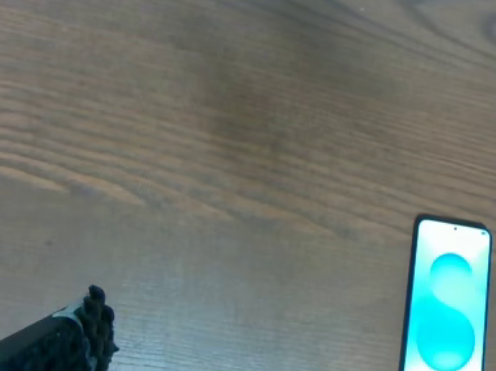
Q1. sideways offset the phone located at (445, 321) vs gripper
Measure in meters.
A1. 0.119 m right

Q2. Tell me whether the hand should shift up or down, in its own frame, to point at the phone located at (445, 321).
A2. down

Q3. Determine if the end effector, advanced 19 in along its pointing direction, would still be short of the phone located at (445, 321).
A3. no

